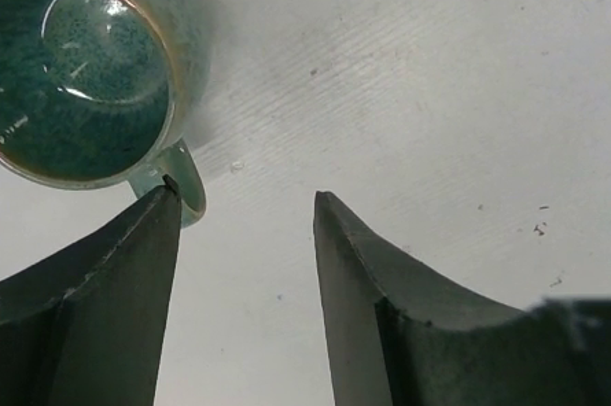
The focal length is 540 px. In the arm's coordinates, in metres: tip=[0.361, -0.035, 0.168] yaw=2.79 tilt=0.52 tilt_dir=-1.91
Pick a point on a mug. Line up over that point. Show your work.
Mug: at (77, 51)
Where the gripper would land: (259, 69)
Error right in the picture ≈ -0.095 m
Error up in the picture ≈ 0.011 m
Picture right, in the arm's axes = (cos(yaw), sin(yaw)) = (cos(2.79), sin(2.79)) = (-0.939, 0.344)
Picture up, in the arm's axes = (-sin(yaw), cos(yaw)) = (-0.344, -0.939)
Move = error right × picture right + error up × picture up = -0.095 × (-0.939, 0.344) + 0.011 × (-0.344, -0.939) = (0.085, -0.043) m
Target = tip + move = (0.361, -0.035) + (0.085, -0.043) = (0.446, -0.078) m
Distance to move = √(0.085² + (-0.043)²) = 0.095 m
Lined up already (within 0.02 m)? 0.095 ≥ 0.02, so no
